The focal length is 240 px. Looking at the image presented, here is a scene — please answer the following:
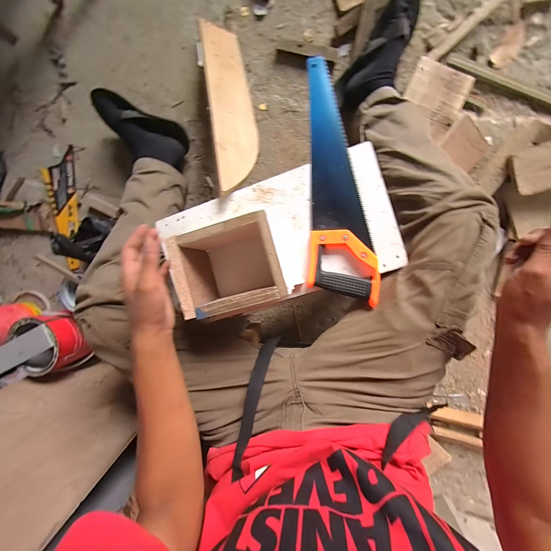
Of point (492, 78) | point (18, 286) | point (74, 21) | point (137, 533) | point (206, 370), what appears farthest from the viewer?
point (18, 286)

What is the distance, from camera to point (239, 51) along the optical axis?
636mm

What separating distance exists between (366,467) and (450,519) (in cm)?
70.5

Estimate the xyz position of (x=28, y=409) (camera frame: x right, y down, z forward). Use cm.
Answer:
(-58.0, 31.4, 56.7)

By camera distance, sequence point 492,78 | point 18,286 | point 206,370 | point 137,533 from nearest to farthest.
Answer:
point 137,533 → point 206,370 → point 492,78 → point 18,286

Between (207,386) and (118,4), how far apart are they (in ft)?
3.42

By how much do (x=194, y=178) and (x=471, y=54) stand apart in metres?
0.80

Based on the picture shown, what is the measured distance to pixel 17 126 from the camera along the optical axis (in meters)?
0.75

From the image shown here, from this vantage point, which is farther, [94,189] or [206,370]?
[94,189]

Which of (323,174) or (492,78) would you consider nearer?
(323,174)

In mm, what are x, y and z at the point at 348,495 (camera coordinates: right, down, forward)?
(76, 231, 254)

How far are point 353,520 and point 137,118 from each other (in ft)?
2.75

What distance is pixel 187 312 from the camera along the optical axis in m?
0.35

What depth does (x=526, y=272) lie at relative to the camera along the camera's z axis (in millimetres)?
285

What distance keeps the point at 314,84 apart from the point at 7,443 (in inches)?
36.19

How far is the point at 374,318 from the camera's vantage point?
396 millimetres

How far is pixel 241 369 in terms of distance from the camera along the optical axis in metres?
0.44

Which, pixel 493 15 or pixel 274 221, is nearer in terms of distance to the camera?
pixel 274 221

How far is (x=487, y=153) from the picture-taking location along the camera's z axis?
0.63 metres

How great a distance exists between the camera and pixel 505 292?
30.5 cm

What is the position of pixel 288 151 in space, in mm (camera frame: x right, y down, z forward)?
(38, -356, 693)

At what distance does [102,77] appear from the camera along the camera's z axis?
708 millimetres

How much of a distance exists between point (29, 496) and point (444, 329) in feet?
2.43
